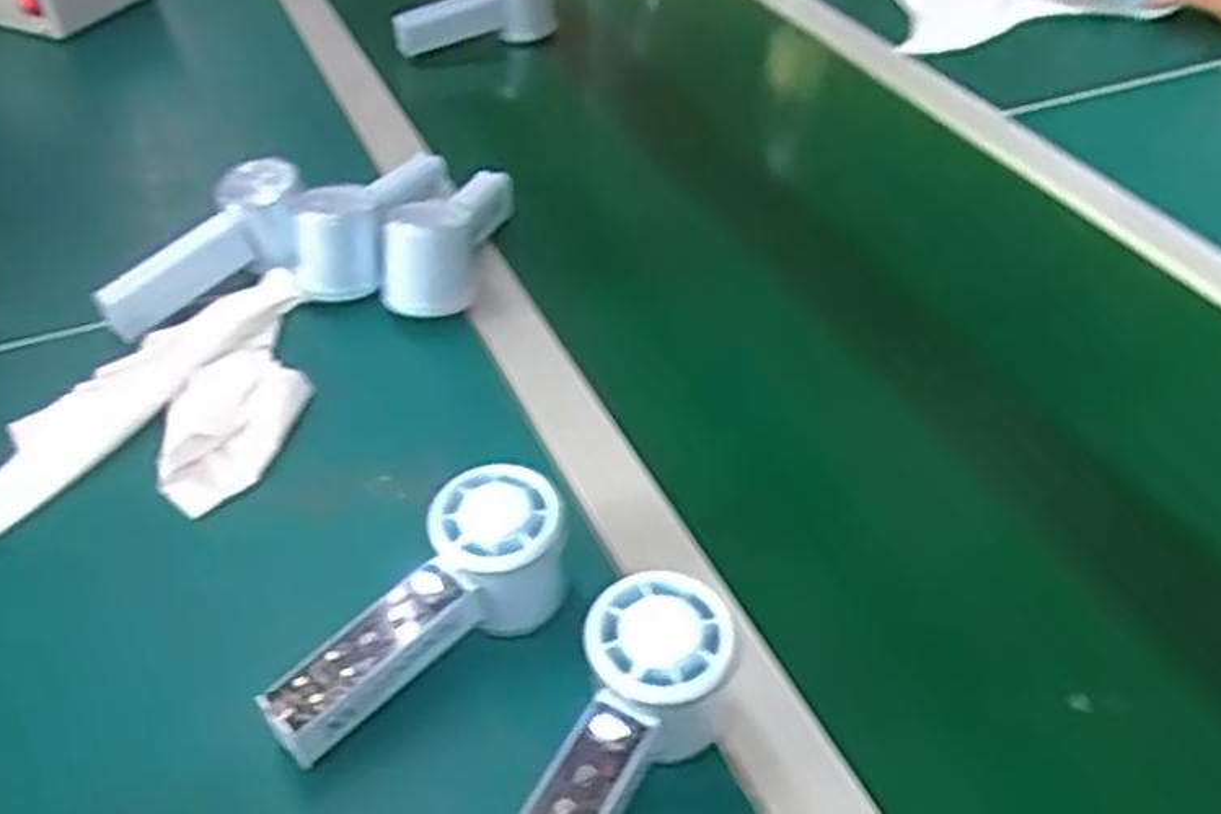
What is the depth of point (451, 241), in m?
0.690
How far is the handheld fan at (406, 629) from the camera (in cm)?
48.1
